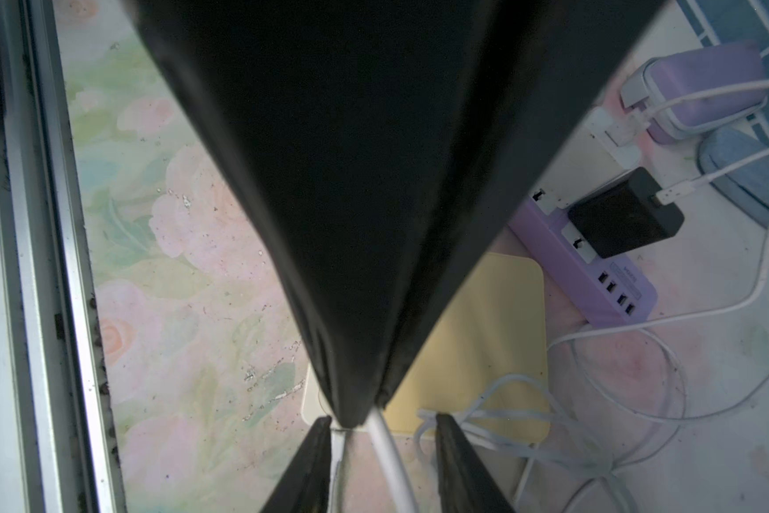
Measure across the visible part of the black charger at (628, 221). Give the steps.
True size ≈ 5.1 cm
Opposite edges: (608, 184), (642, 246)
Size in the image = √((642 − 608)² + (246 − 184)²) = 71 px
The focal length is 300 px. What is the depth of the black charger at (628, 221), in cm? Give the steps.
Depth = focal length × true size / size in the image = 300 × 5.1 / 71 = 21.5 cm
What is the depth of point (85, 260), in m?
0.22
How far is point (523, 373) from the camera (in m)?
0.22
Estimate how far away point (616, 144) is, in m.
0.20
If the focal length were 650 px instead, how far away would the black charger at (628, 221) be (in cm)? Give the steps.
Depth = focal length × true size / size in the image = 650 × 5.1 / 71 = 46.7 cm
